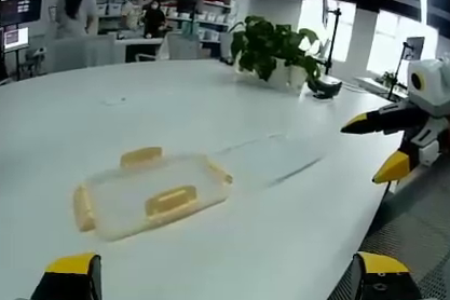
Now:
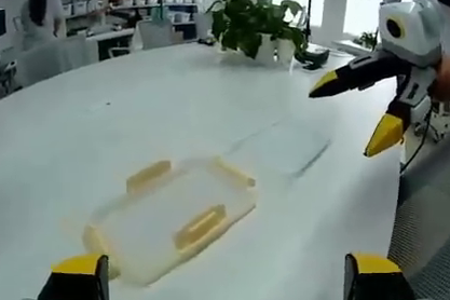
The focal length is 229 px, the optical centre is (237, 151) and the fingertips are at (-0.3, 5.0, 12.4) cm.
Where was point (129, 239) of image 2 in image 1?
[110, 203]
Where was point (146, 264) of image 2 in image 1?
[117, 225]
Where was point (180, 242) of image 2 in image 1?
[150, 209]
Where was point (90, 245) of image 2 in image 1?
[76, 202]
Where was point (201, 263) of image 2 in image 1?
[164, 232]
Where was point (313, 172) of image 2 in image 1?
[291, 182]
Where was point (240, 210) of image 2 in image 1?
[212, 199]
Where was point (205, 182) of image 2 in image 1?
[189, 172]
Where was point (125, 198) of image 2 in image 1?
[118, 172]
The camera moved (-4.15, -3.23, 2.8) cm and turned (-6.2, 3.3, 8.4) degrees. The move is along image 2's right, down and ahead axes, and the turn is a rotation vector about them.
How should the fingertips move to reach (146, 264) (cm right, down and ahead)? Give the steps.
Same point in image 1: (117, 225)
Lens distortion: too large to triangulate
Depth by eye: about 18.3 cm
Right of the camera: about -8.6 cm
Down from the camera: about 10.7 cm
Offset = (right, down, depth) - fingertips = (-8.6, 10.7, 18.3) - (-0.3, 5.0, 12.4) = (-8.3, 5.7, 5.9) cm
Between the fingers? no
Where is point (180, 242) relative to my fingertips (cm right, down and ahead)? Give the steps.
Same point in image 1: (150, 209)
Lens distortion: small
Without the rotation = (150, 209) rotated by (6.2, -3.3, -8.4) degrees = (145, 197)
Disparity in y = 197 - 242 = -45 px
Pixels from centre = 197 - 151 = 46 px
Depth = (focal length * move down - pixels from centre * move ahead) / disparity = (229 * (-3.23) - 46 * 2.8) / (-45) = (-739.67 - 128.8) / (-45) = -868.47 / (-45) = 19.3 cm
Right of the camera: about -5.2 cm
Down from the camera: about 8.3 cm
Offset = (right, down, depth) - fingertips = (-5.2, 8.3, 19.3) - (-0.3, 5.0, 12.4) = (-4.9, 3.3, 6.9) cm
Between the fingers? no
